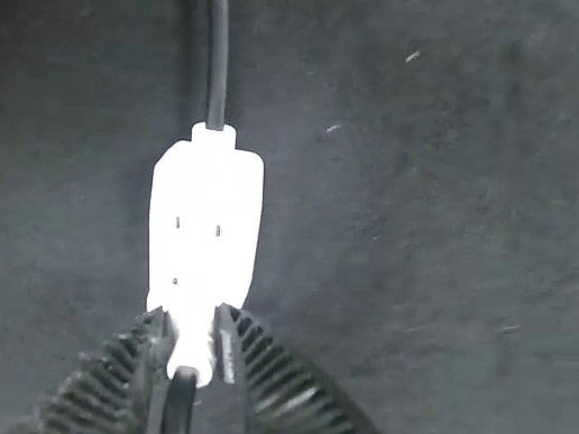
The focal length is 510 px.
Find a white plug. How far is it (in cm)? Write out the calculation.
Pixel: (208, 182)
Edges: (188, 365), (214, 131)
Size in the image = √((214 - 188)² + (365 - 131)²) = 235 px
True size ≈ 6.2 cm
Distance = focal length · true size / size in the image = 510 · 6.2 / 235 = 13.5 cm
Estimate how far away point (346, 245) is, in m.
0.16
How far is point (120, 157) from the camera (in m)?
0.15
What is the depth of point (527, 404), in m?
0.20
